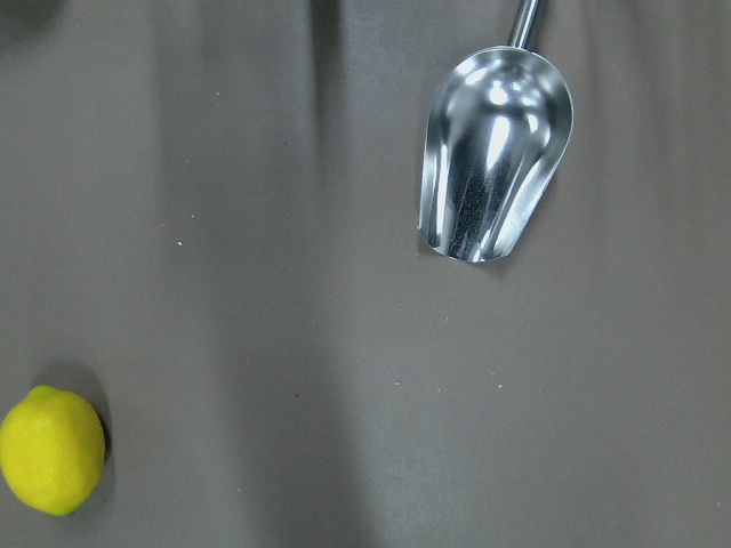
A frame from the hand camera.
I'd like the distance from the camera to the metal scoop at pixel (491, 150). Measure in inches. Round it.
15 inches.
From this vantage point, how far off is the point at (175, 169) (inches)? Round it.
16 inches.
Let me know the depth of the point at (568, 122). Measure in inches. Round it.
14 inches.
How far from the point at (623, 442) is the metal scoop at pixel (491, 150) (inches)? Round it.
10 inches.
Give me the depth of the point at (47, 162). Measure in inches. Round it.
16 inches.
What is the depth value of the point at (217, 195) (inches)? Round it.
16 inches.
